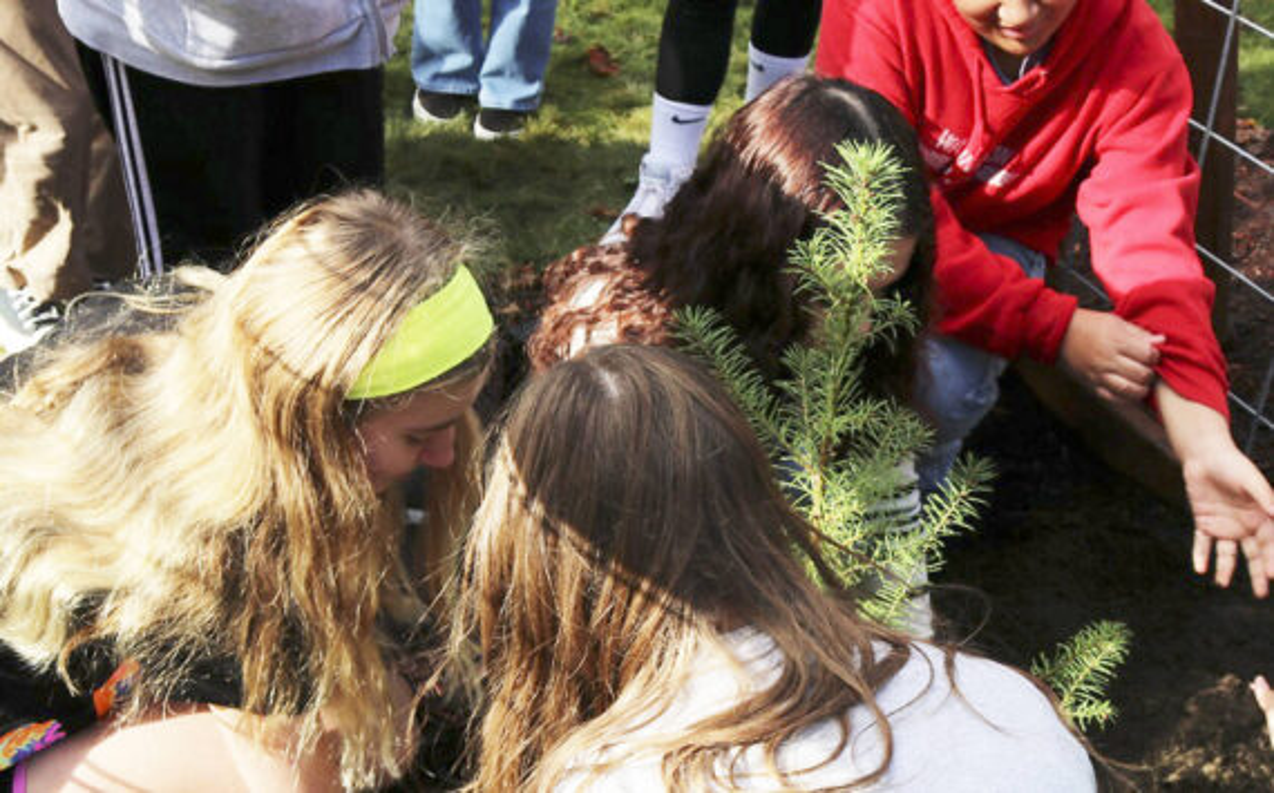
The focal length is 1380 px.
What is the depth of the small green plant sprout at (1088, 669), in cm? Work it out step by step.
Endpoints: (1051, 693), (1132, 632)
Physical span ≈ 10.8 cm
Apparent span = √((1132 - 1051)² + (693 - 632)²) = 101 px
Depth = focal length × physical span / apparent span = 1380 × 10.8 / 101 = 147.6 cm
